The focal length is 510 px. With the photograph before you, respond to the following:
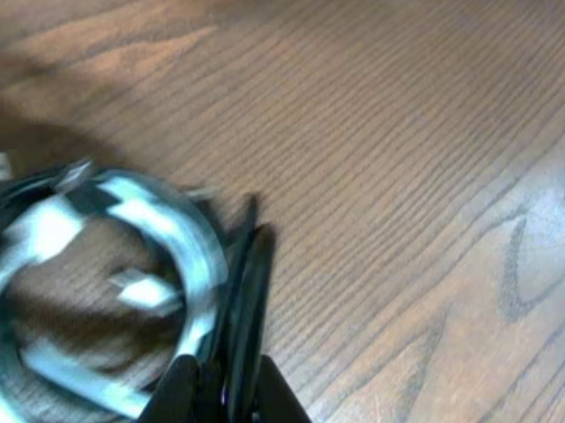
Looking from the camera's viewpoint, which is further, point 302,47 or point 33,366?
point 302,47

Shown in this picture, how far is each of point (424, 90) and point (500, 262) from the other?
0.11m

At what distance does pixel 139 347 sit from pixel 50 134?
0.09 m

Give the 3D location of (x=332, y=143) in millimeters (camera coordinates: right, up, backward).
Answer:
(23, 32, -245)

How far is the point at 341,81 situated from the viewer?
0.824 ft

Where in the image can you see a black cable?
(204, 223)

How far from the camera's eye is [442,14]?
293mm

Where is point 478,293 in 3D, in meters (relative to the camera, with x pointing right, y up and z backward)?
(0.105, -0.044, -0.288)

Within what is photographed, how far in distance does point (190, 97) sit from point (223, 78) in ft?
0.06

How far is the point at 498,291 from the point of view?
0.30 metres

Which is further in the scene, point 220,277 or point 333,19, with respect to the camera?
point 333,19

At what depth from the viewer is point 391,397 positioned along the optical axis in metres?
0.25

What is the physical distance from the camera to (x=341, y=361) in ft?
0.78

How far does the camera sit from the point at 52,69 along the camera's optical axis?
0.591ft

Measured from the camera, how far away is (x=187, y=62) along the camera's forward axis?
0.21 meters

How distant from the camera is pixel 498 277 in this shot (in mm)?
297

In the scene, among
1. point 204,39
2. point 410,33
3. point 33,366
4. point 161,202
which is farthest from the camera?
point 410,33

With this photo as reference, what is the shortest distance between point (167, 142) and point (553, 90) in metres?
0.26
